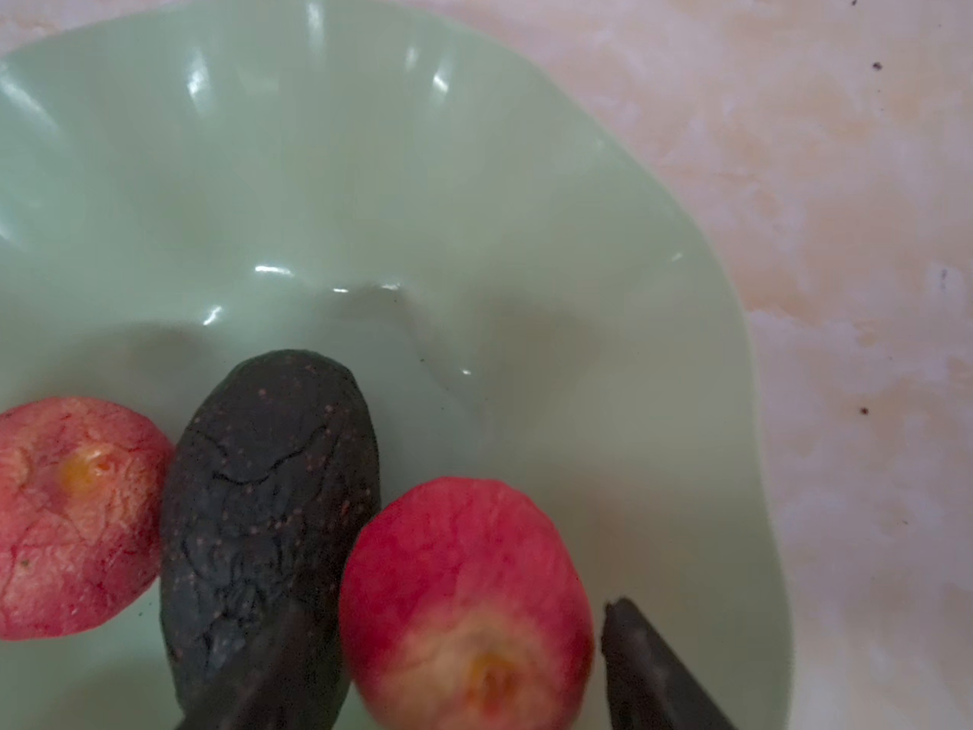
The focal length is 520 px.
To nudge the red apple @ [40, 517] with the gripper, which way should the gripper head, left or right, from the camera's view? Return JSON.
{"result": "left"}
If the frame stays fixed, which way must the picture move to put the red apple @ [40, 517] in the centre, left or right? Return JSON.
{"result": "right"}
